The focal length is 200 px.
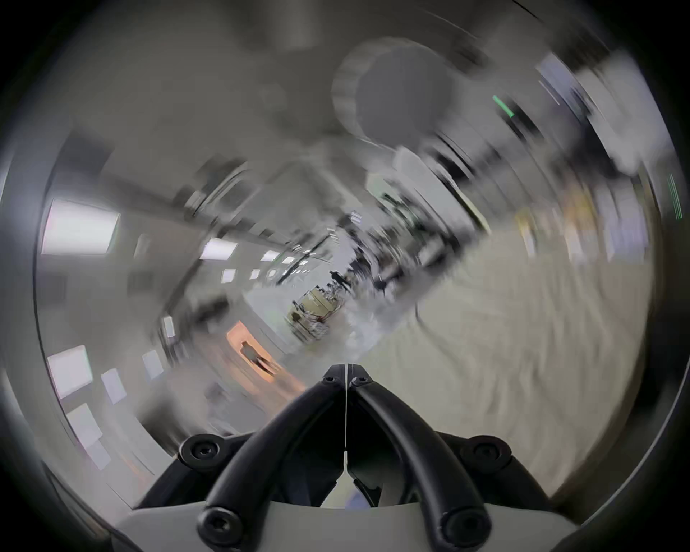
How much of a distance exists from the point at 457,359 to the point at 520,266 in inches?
16.64

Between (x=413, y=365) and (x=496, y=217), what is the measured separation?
1.087 meters

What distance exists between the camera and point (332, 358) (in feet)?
11.814

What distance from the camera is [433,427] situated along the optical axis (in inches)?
15.79

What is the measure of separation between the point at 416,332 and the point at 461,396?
498 millimetres

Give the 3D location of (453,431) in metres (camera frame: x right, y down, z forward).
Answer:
(0.252, 0.359, 0.343)

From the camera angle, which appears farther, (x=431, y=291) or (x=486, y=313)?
(x=431, y=291)

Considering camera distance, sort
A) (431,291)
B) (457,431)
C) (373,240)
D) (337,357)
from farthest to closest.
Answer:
(373,240) > (337,357) > (431,291) > (457,431)

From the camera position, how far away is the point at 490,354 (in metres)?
0.440

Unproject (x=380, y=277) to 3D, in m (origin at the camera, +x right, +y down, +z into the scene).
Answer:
(0.744, 0.008, 4.260)

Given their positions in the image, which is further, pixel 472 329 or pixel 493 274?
pixel 493 274

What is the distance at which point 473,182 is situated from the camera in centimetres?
103.2

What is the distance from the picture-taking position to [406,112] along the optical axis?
1044 millimetres

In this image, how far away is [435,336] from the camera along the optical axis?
74.3 cm

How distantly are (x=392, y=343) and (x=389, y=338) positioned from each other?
93 mm

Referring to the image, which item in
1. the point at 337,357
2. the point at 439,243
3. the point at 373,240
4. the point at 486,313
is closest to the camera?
the point at 486,313

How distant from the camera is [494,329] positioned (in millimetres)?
499

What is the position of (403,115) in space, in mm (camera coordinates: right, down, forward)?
(391, -1085, 1066)

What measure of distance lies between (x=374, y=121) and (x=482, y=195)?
85.6 cm

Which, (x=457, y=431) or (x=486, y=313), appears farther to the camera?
(x=486, y=313)

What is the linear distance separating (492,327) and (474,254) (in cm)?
61.9

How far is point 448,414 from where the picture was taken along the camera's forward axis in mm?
398

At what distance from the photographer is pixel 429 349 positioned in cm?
71.5
